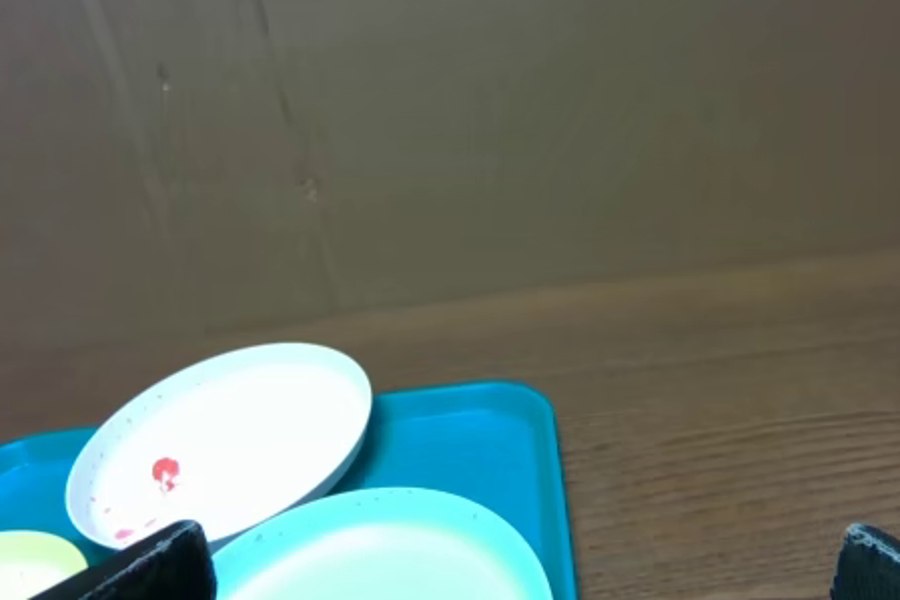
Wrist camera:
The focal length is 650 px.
Suppose a robot must pull the white plate at [219, 440], not push it, so it lines up with the image centre. Which side of the white plate at [219, 440] should the gripper hold, left or right?
Right.

Suppose the image is mirrored across its vertical midline. Is the white plate at [219, 440] then right or left of centre?
Right.

